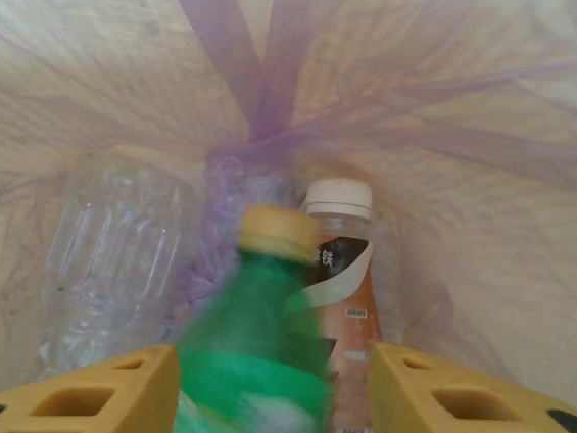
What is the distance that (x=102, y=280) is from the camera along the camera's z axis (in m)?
0.190

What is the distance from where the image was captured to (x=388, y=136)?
0.141 meters

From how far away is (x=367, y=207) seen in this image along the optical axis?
0.198m

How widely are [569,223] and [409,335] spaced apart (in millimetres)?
112

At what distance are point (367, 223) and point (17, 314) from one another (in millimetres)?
171

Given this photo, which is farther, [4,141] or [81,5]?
[4,141]

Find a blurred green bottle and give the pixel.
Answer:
(253, 372)

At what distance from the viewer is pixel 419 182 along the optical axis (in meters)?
0.156

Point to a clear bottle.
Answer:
(110, 271)

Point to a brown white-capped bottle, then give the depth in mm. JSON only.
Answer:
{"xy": [341, 271], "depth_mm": 189}

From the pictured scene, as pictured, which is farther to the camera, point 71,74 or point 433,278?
point 433,278

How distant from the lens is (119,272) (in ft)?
0.634

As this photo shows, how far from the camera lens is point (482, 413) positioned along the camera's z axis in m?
0.073

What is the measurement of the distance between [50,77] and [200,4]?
0.203ft

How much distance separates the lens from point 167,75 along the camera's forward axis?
124 mm

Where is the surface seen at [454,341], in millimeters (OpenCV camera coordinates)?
(67, 50, 163)

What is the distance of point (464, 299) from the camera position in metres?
0.157

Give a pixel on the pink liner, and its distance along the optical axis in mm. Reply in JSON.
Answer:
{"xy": [478, 128], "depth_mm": 112}

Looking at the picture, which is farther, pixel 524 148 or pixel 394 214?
pixel 394 214

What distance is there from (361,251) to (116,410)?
0.474 feet

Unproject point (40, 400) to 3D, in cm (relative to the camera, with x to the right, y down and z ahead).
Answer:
(-4.1, 3.1, 6.4)
